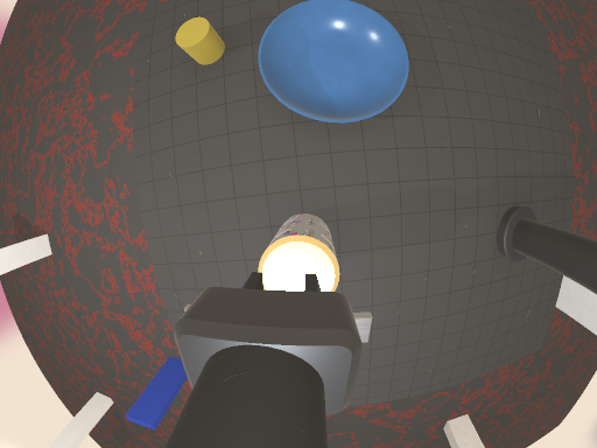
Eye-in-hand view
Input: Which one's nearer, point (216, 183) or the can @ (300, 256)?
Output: The can @ (300, 256).
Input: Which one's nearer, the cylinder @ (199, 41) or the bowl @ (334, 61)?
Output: The cylinder.
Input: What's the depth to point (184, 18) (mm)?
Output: Approx. 257 millimetres.
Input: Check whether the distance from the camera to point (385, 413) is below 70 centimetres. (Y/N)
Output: N.
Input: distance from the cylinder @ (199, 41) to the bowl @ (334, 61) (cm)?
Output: Approx. 16.6 centimetres.
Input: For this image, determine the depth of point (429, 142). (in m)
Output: Approx. 0.274 metres.
